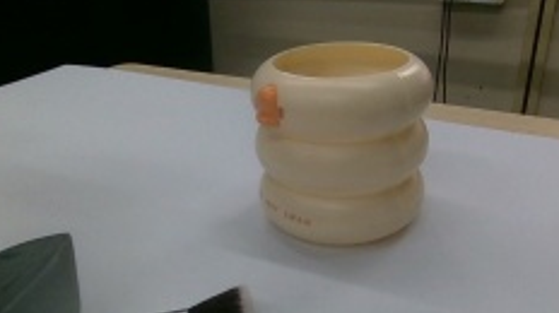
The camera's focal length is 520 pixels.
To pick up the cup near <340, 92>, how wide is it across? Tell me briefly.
That'd be about 96mm.
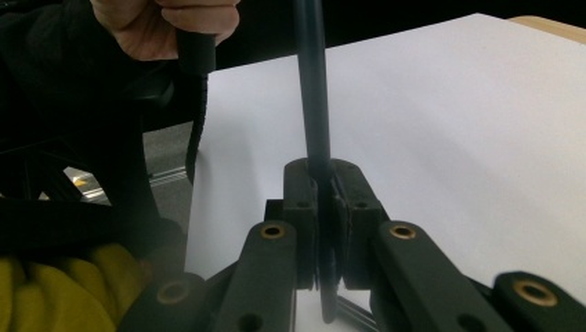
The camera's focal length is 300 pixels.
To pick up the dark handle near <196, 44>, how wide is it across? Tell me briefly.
That'd be about 22mm.
